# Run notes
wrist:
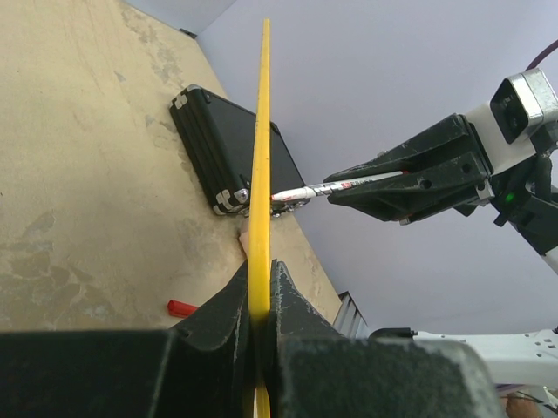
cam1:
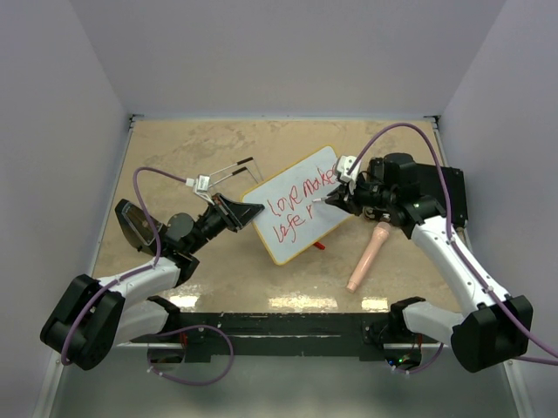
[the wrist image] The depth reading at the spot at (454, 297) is 73.2 cm.
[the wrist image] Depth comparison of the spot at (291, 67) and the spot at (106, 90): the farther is the spot at (291, 67).
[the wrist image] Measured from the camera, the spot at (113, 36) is 51.5 cm away.
